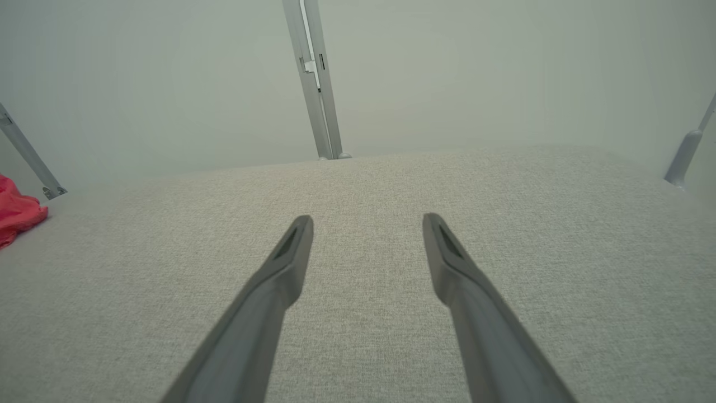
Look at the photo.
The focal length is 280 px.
### How much distance separates the camera from the spot at pixel <565, 21>?
1. 14.6 inches
2. 9.3 inches
3. 5.9 inches
4. 22.9 inches
4. 22.9 inches

### Okay, how far behind the spot at pixel <550, 151> does the spot at pixel <81, 155> sit?
1. 28.2 inches
2. 18.1 inches
3. 11.7 inches
2. 18.1 inches

### What is the distance between the camera and the spot at pixel <529, 181>?
1. 27.3 inches
2. 56.2 inches
3. 13.3 inches
4. 115.5 inches
3. 13.3 inches

### Is the spot at pixel <169, 230> nearer the camera than the spot at pixel <167, 62>, or is it the reverse?
1. the spot at pixel <169, 230>
2. the spot at pixel <167, 62>
1. the spot at pixel <169, 230>

### How far does the camera sit from the spot at pixel <124, 351>?
1. 14.3 inches
2. 8.3 inches
2. 8.3 inches

### distance the spot at pixel <529, 181> and the spot at pixel <565, 21>
1. 19.8 inches
2. 64.0 inches
3. 11.0 inches
4. 35.6 inches
1. 19.8 inches

